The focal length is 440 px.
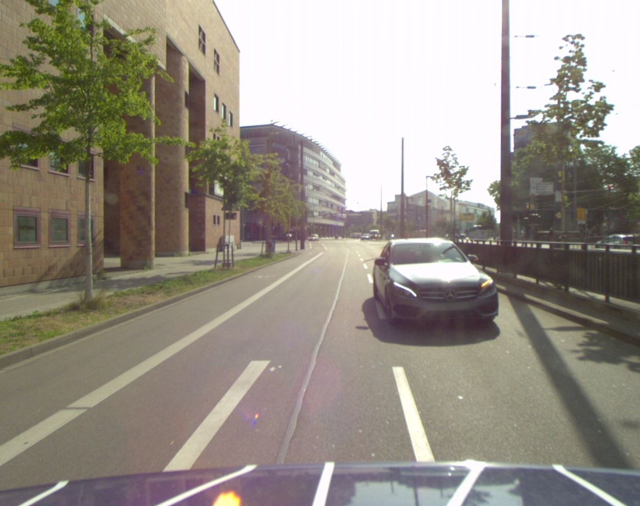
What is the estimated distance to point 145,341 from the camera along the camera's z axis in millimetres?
7507

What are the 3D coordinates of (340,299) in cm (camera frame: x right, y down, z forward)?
(54, 119, 1130)

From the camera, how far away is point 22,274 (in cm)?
1123

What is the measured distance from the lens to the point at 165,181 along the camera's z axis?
27361 mm

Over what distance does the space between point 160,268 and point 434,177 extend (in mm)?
13978

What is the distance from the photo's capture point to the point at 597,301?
749 centimetres

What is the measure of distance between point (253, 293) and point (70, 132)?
6440mm

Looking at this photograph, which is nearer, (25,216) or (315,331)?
(315,331)

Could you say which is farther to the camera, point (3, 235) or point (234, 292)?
point (234, 292)

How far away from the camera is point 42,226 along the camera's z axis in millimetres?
11865

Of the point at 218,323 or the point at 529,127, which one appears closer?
the point at 218,323

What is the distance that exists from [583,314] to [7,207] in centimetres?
1256

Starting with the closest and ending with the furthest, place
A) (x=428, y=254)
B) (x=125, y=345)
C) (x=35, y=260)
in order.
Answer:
(x=125, y=345), (x=428, y=254), (x=35, y=260)

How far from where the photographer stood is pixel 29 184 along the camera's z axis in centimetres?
1136

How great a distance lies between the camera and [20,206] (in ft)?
36.4

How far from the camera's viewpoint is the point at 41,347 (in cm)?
687

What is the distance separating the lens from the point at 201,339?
25.0 ft

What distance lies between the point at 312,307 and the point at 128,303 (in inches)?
175

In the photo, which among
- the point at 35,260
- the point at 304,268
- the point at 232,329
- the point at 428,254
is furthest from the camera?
the point at 304,268

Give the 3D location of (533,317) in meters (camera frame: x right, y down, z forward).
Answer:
(4.03, 1.21, 8.31)

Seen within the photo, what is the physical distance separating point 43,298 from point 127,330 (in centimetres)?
414

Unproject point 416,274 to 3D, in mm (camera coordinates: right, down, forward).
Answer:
(1852, 392, 8417)

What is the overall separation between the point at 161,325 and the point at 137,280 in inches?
278
